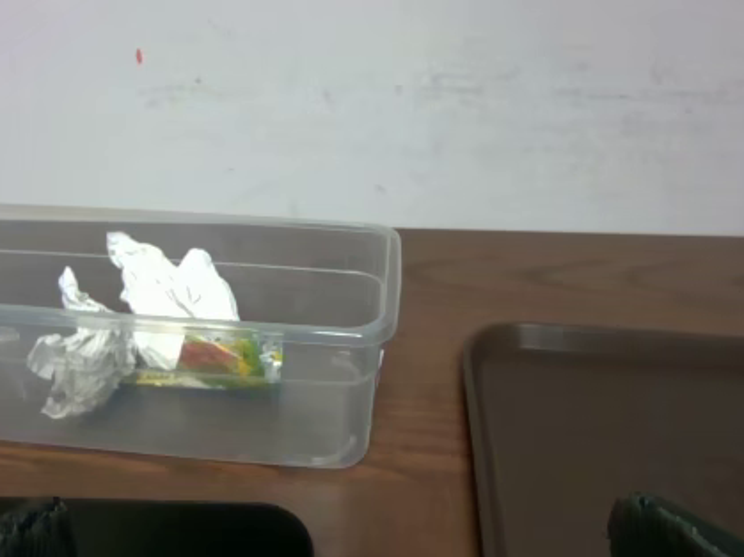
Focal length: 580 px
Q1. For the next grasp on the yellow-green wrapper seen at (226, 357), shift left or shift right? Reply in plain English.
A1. Relative to the gripper, the yellow-green wrapper seen at (226, 357) is on the left.

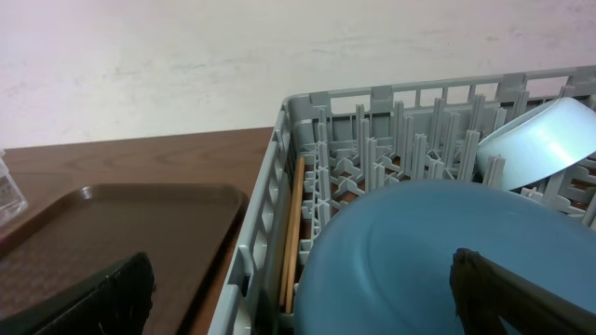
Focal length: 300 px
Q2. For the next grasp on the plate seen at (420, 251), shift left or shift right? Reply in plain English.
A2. Relative to the gripper, the plate seen at (420, 251) is on the right.

